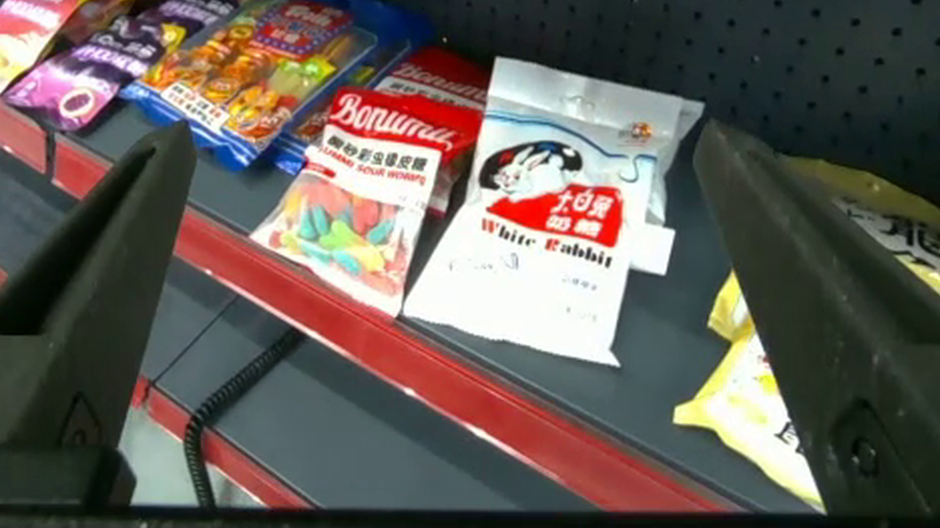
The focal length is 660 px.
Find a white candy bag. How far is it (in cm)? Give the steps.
Pixel: (521, 284)
Edge pixels: (470, 183), (646, 240)
Apparent size = √((646 - 470)² + (240 - 183)²) = 185 px
Physical size ≈ 12.4 cm
Depth = focal length · physical size / apparent size = 660 · 12.4 / 185 = 44.2 cm
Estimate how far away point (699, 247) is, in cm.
47.7
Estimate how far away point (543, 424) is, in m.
0.403
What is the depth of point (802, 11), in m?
0.467
